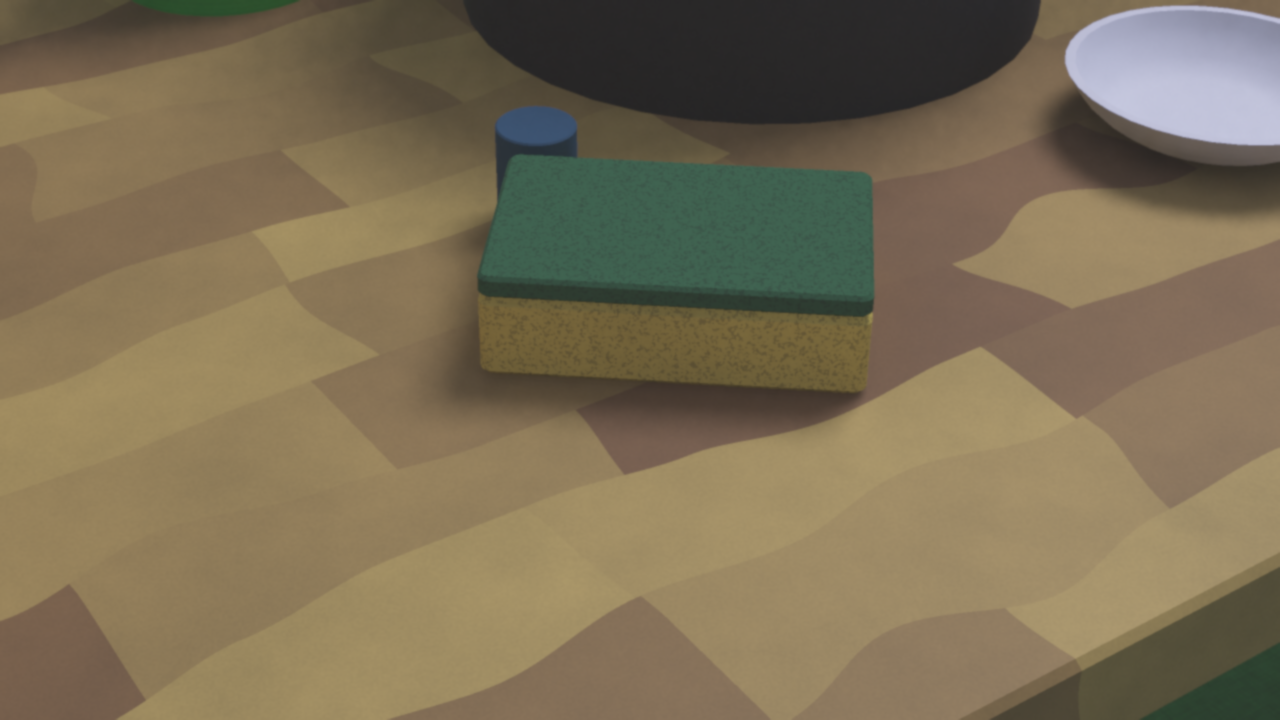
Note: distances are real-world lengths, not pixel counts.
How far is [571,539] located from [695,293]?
7.0 centimetres

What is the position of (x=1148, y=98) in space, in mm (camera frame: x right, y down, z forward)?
(155, -80, 630)

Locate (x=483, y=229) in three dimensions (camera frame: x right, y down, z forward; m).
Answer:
(-0.043, -0.036, 0.570)

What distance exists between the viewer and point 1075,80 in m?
0.606

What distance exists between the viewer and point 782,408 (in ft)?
1.649

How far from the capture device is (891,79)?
622 millimetres

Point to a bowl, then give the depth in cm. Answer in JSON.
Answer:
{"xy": [1185, 81], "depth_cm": 63.9}

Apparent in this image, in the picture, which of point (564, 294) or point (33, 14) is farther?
point (33, 14)

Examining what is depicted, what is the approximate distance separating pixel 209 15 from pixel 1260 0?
351mm

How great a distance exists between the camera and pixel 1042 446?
0.491 meters

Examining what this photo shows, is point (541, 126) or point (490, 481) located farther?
point (541, 126)

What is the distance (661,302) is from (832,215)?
55 mm

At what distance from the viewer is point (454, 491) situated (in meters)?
0.475

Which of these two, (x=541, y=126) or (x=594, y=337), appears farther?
(x=541, y=126)

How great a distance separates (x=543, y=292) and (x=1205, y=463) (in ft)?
0.530

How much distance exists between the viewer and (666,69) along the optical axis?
2.022ft

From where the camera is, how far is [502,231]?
0.513 m

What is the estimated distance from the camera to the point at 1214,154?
582 millimetres
